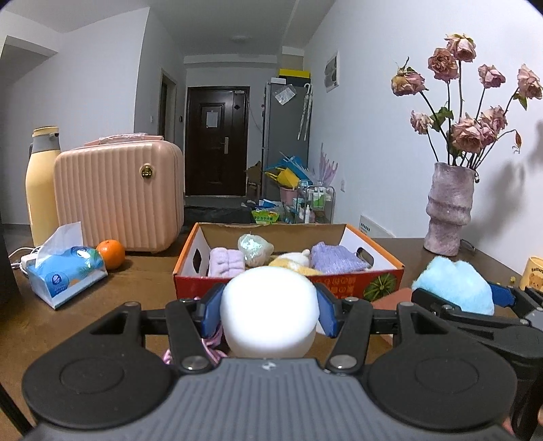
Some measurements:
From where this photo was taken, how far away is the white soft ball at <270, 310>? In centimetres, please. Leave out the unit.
11.6
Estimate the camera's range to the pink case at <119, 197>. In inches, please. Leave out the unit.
17.5
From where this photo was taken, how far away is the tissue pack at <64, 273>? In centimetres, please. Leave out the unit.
29.6
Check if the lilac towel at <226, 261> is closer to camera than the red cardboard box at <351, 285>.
No
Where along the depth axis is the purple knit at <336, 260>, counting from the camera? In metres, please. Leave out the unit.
0.434
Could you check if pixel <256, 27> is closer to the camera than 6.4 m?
Yes
